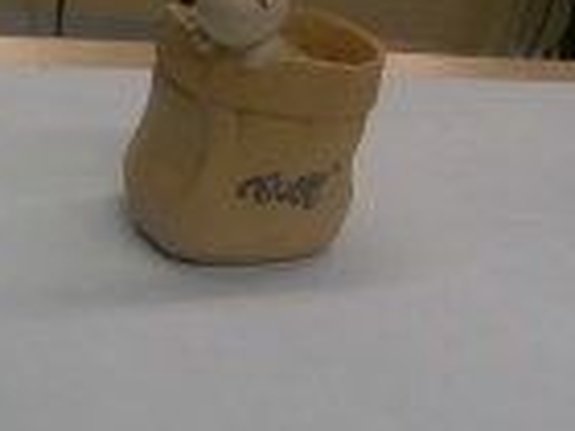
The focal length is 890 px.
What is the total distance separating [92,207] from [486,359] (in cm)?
15.3

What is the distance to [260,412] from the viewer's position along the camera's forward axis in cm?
24.9

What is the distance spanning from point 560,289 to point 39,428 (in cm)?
21.4

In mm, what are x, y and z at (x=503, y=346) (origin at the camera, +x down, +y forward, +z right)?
(46, 305, 75)

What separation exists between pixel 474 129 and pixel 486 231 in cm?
12.7

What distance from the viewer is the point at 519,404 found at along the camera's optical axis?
10.87 inches

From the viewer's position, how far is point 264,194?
0.30 meters

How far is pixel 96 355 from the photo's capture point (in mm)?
256

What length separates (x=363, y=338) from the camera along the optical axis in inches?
11.47

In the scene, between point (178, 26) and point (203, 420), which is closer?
point (203, 420)

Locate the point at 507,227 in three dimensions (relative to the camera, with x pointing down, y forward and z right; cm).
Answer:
(0.6, 39.3, 9.7)

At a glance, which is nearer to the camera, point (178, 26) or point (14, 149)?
point (178, 26)

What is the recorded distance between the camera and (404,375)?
279 millimetres

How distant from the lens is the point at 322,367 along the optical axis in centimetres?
27.3

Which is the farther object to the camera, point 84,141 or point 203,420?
point 84,141

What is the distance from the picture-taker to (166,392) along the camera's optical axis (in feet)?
0.81

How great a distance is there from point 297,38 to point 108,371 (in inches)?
6.06

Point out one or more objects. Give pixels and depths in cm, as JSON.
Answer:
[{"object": "pot", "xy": [252, 137], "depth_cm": 28.9}]
